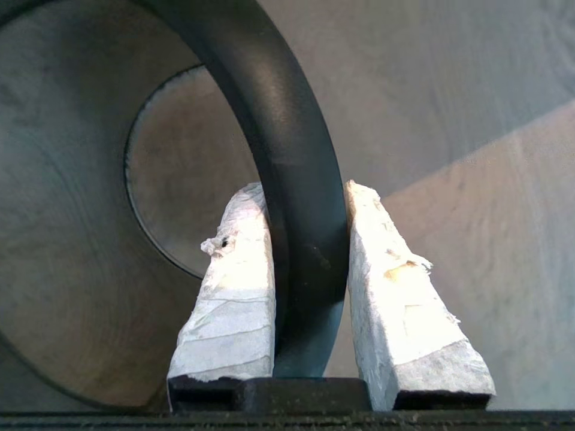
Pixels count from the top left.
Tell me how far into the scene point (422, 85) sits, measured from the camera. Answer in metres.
About 0.528 m.

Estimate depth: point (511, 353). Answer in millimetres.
About 627 mm.

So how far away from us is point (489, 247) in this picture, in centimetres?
About 59.0 cm.

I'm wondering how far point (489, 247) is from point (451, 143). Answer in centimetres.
About 17.0 cm.

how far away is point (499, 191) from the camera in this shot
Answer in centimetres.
About 58.0 cm.

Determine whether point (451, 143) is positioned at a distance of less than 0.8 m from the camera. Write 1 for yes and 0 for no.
1

